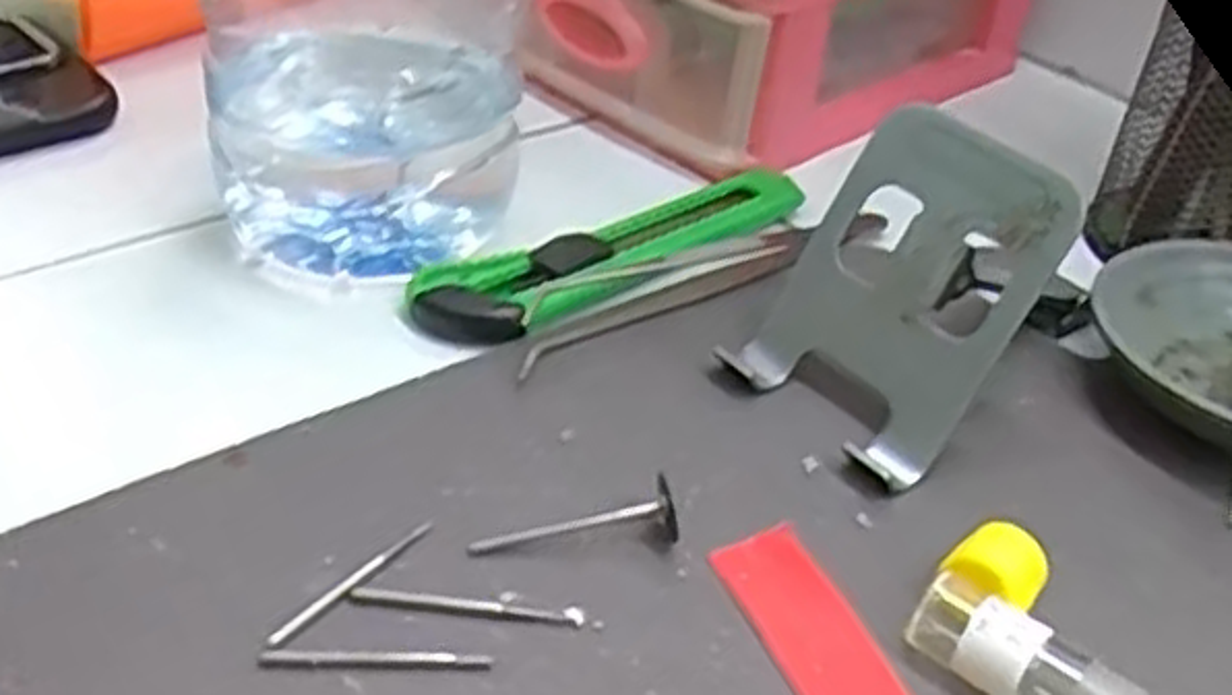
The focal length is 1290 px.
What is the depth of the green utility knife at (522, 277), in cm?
36.6
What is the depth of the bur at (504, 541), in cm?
27.1
